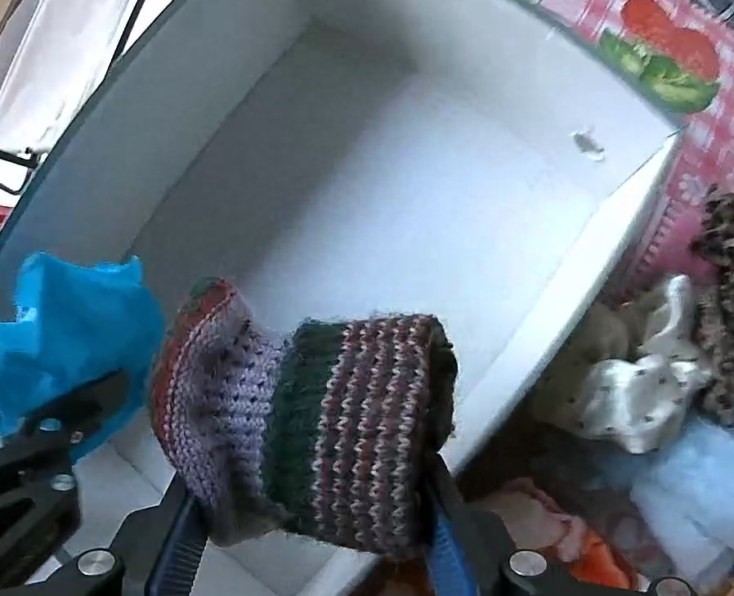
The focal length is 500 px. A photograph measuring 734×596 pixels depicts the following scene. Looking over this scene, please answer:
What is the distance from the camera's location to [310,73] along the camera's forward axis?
0.270m

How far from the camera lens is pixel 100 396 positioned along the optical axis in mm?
165

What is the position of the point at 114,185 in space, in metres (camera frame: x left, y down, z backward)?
(0.125, -0.059, -0.227)

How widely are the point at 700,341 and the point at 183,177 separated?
0.271 metres

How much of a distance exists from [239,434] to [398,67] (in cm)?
23.4

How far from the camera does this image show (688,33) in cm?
25.1

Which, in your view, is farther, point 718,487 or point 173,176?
point 173,176

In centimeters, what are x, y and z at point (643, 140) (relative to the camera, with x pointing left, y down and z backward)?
(-11.4, -6.6, -17.8)

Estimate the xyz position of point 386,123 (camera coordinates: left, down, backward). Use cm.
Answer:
(-1.2, -9.4, -26.2)

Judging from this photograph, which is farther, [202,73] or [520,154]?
[520,154]

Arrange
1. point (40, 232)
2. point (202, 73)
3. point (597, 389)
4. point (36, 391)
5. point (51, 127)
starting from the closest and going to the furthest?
point (36, 391) < point (597, 389) < point (40, 232) < point (202, 73) < point (51, 127)

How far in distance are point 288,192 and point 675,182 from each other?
219mm

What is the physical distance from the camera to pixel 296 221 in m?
0.260

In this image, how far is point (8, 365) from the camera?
131 millimetres

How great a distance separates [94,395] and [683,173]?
314mm

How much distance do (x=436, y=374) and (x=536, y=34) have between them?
15.1 cm

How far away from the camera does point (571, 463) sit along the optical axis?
20.9cm

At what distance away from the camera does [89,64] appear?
0.657m

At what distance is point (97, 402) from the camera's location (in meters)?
0.164

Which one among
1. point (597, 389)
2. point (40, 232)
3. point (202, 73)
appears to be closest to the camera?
point (597, 389)

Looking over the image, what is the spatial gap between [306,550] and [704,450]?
19.5 cm

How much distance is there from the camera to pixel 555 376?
0.176 m
